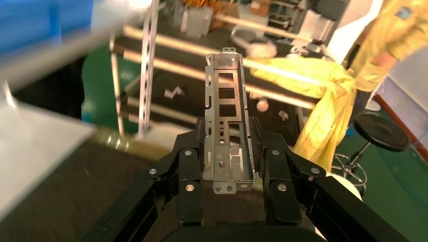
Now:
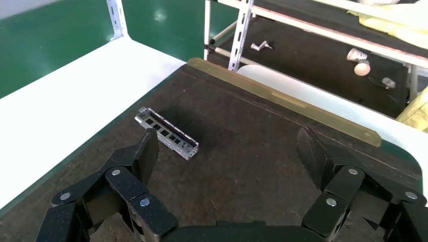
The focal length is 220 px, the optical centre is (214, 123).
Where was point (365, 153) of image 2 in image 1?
hidden
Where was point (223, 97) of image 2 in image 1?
[132, 171]
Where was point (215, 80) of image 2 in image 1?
[122, 152]
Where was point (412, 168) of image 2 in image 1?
hidden
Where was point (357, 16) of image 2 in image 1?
[248, 68]
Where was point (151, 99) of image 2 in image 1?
[43, 190]
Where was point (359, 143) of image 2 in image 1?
hidden
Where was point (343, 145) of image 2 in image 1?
[251, 199]
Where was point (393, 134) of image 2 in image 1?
hidden
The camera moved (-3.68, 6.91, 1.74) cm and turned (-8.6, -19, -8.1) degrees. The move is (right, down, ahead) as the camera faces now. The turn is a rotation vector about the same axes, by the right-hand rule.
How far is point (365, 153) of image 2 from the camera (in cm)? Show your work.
In image 1: hidden, so can't triangulate
Depth ≈ 40.0 cm
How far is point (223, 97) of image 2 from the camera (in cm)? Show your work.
In image 1: (132, 171)
Lens distortion: small
Without the rotation = (132, 171) rotated by (8.6, 19, 8.1) degrees = (206, 129)
Disparity in y = 129 − 97 = 32 px
Pixels from centre = 129 − 123 = 6 px
Depth = (focal length × move down − pixels from centre × move ahead) ÷ disparity = (220 × 6.91 − 6 × 1.74) ÷ 32 = (1520.2 − 10.44) ÷ 32 = 1509.76 ÷ 32 = 47.2 cm
